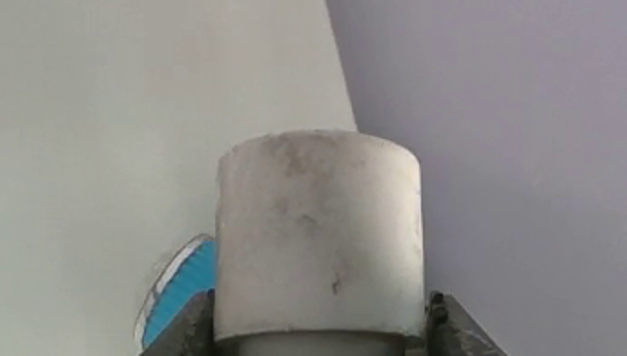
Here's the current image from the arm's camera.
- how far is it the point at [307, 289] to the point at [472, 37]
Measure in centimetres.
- 74.2 cm
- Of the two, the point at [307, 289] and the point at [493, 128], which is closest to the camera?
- the point at [307, 289]
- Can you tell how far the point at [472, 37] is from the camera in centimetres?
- 82.2 cm
